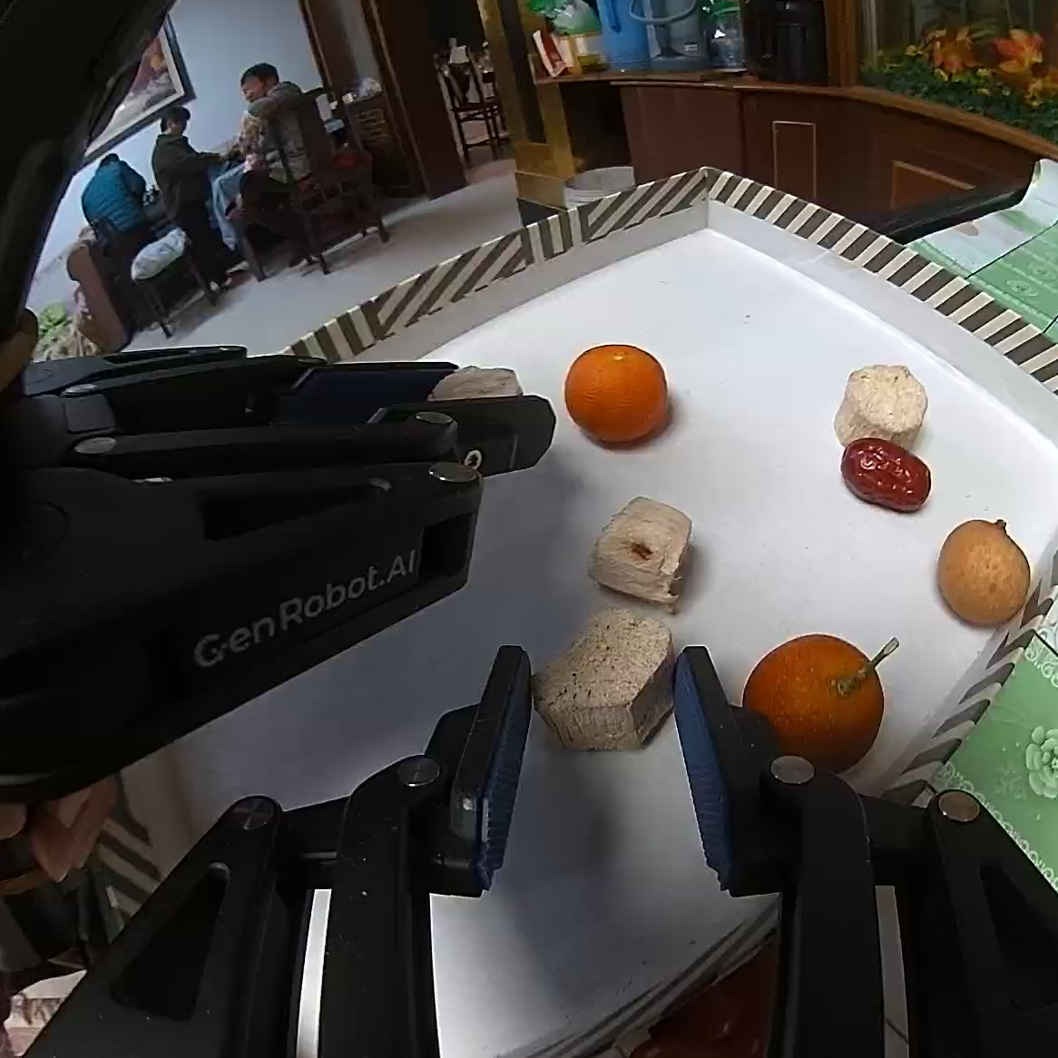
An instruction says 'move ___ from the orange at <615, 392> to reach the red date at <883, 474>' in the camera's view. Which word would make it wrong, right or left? Left
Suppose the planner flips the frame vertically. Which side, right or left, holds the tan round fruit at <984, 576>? Right
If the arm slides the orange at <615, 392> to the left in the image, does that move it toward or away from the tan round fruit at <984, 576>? Away from
